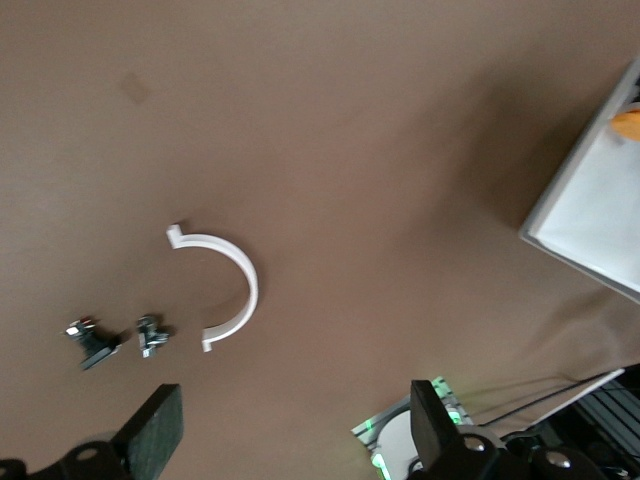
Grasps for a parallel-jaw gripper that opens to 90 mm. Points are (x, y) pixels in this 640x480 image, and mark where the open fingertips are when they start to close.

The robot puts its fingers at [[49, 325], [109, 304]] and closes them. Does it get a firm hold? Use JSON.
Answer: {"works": false, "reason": "misses"}

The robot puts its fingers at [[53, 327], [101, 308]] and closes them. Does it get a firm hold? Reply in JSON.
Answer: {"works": false, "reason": "slips"}

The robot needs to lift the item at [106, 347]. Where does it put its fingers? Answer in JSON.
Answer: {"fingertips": [[72, 351], [120, 332]]}

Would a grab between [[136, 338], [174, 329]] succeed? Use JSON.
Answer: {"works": true}

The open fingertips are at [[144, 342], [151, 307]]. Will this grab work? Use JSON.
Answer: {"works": false, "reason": "finger_hits_object"}

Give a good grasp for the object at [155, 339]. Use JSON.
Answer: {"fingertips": [[128, 347], [181, 325]]}

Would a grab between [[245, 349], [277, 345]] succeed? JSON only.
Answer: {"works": false, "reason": "misses"}

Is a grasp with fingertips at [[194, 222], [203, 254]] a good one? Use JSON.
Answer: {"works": true}

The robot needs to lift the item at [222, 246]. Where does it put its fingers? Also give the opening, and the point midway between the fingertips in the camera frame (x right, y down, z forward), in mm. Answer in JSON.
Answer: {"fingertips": [[241, 279], [262, 274]], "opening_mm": 30, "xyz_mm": [-99, 46, 543]}

